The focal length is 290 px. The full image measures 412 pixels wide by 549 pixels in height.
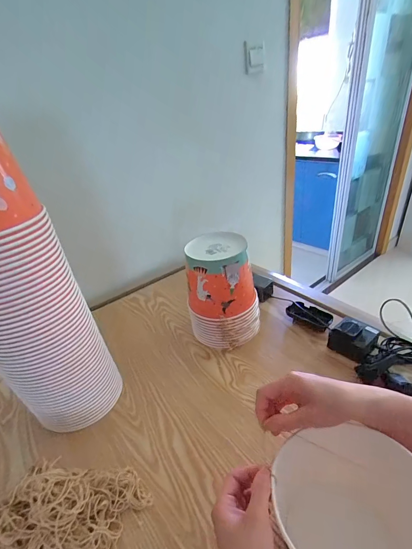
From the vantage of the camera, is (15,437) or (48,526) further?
(15,437)

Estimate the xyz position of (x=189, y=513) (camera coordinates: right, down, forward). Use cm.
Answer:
(-2.2, 33.7, 36.2)

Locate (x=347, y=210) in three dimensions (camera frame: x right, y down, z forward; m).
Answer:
(1.009, -0.431, 2.088)

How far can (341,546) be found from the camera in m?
0.319

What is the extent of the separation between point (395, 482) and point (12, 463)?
602 mm

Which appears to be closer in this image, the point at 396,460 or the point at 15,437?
the point at 396,460

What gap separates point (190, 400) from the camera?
20.85 inches

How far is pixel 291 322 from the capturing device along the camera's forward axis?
68.3cm

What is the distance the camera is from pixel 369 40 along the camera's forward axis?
166.2 cm

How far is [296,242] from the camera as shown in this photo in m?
2.572

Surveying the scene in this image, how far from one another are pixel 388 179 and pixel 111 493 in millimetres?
2549

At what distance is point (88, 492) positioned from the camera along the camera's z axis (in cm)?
38.2

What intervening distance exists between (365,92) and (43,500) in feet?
7.120

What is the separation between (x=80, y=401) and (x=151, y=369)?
160 mm

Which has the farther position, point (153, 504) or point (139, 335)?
point (139, 335)

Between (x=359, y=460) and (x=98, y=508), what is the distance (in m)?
0.381

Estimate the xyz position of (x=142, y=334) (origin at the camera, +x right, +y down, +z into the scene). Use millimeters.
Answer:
(-161, 160, 731)

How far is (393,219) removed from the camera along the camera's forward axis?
94.42 inches

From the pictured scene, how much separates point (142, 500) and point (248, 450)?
17.2cm

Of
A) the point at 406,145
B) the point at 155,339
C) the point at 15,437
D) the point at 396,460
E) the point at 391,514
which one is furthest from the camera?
the point at 406,145

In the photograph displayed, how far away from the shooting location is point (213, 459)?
423 mm

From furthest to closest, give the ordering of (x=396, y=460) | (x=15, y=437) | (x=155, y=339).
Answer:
(x=155, y=339)
(x=15, y=437)
(x=396, y=460)

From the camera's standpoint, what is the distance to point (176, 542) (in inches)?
13.28
